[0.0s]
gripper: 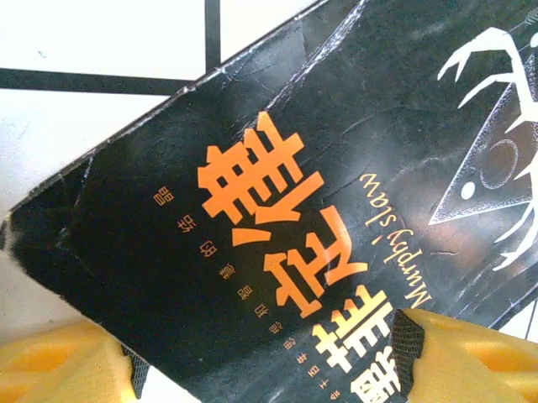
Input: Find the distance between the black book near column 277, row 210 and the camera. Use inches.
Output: Somewhere near 3.4 inches.
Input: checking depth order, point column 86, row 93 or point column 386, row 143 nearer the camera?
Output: Point column 86, row 93, it seems.
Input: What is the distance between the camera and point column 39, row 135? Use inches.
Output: I'd say 2.8 inches.
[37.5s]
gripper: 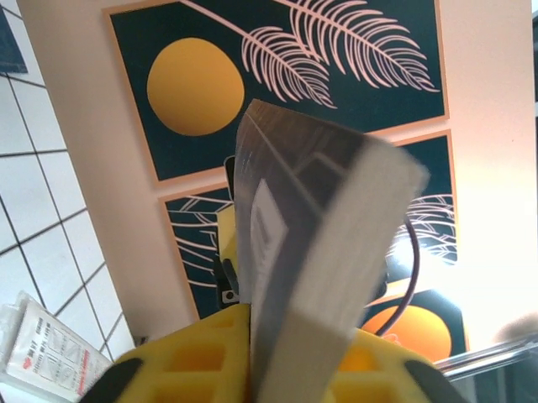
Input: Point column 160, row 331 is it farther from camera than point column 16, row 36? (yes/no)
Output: Yes.
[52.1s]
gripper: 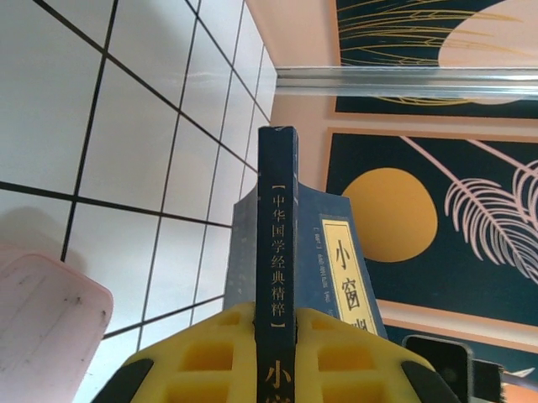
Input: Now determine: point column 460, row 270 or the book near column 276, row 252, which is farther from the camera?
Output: Farther: point column 460, row 270
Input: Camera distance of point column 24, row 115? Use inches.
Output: Approximately 6.9 inches.
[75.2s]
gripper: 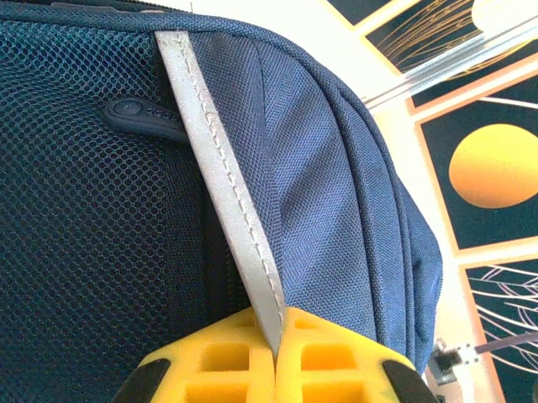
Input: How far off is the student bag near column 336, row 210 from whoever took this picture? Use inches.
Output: Estimated at 4.9 inches.
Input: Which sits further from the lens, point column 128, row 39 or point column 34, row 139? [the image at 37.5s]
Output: I think point column 128, row 39.
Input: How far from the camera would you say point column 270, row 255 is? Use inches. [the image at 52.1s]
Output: The depth is 3.0 inches.
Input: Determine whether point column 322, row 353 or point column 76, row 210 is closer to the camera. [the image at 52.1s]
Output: Should be point column 322, row 353.
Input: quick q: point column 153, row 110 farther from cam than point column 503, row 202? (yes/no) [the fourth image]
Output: No.
